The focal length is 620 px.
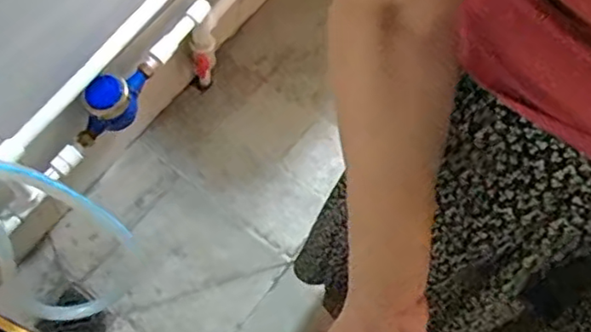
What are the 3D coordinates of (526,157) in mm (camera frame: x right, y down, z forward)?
(154, -6, 431)

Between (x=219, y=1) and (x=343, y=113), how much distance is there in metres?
0.818

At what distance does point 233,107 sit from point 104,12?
42.7 cm

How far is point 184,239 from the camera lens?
1231 millimetres

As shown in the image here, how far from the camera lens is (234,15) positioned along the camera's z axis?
54.11 inches

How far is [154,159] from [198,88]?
0.192m

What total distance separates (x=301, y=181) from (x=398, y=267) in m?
0.829

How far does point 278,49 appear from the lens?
1.418m

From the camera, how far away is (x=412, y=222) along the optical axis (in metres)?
0.457

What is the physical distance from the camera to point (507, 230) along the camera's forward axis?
0.478 m

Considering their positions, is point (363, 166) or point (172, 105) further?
point (172, 105)

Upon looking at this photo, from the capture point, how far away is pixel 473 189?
48.6 cm

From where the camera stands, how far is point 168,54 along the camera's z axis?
3.534 feet

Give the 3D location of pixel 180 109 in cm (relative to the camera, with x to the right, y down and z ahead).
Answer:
(-25.0, -12.3, 132.7)

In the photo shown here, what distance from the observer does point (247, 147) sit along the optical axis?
1335mm

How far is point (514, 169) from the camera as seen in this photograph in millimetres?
443

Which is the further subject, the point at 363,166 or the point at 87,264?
the point at 87,264

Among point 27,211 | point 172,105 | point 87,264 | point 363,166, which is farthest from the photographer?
point 172,105

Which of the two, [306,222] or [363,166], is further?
[306,222]

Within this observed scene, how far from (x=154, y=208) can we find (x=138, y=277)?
14.1 centimetres

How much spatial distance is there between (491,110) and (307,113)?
3.107 feet

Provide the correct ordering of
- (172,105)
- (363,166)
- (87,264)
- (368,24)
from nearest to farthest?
(368,24)
(363,166)
(87,264)
(172,105)

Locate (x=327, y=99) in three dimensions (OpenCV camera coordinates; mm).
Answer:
(70, -149, 1392)
